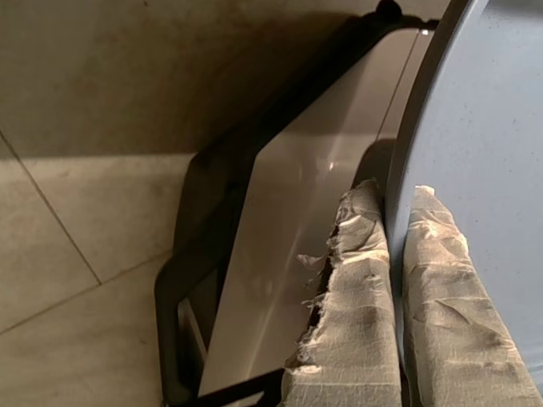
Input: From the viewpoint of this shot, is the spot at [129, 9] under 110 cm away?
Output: yes
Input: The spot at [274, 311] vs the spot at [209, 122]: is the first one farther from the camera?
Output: no
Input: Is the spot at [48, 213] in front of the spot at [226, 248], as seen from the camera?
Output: no
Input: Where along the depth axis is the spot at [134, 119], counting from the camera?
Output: ~59.8 cm
